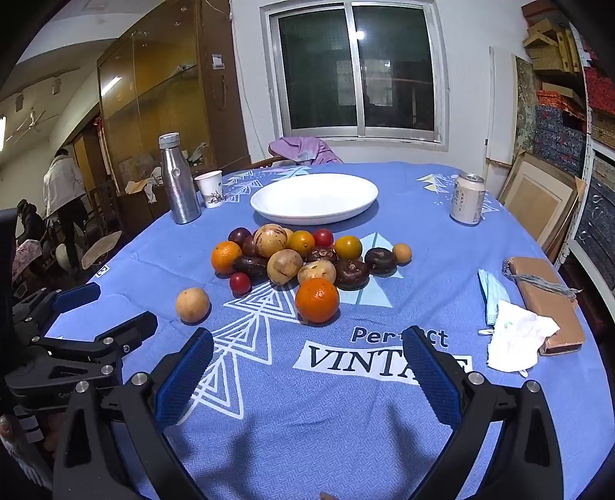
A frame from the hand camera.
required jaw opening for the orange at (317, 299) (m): 0.044
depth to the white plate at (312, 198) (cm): 51.1
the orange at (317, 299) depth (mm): 229
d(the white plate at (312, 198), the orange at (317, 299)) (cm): 33.3
